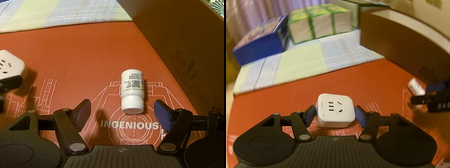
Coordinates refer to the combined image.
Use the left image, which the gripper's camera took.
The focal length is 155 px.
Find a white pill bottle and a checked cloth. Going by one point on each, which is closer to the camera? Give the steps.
White pill bottle: pixel (132, 92), depth ≈ 16.5 cm
Checked cloth: pixel (57, 11), depth ≈ 29.9 cm
Compare the depths: 16.5 < 29.9
Closer to the camera: white pill bottle
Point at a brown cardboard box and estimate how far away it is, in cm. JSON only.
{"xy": [185, 38], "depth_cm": 13.7}
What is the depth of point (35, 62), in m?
0.233
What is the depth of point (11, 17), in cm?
31.9
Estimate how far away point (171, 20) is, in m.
0.147
